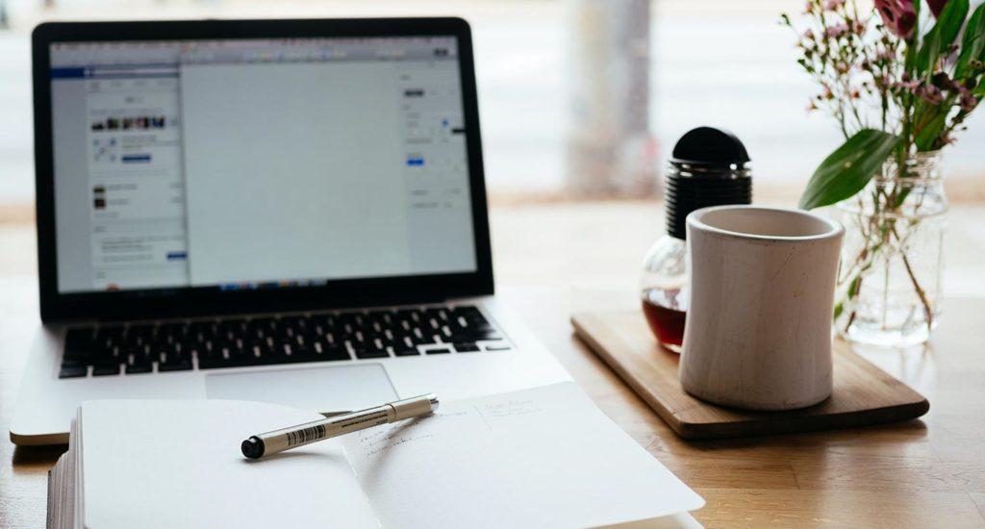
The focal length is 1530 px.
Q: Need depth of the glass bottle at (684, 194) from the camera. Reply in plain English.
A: That's 36.8 in.
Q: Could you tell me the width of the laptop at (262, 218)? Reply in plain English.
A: I'd estimate 11.9 in.
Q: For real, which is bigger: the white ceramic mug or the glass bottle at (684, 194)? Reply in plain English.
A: The glass bottle wins.
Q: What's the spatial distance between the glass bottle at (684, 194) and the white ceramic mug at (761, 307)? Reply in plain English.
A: Roughly 4.8 in.
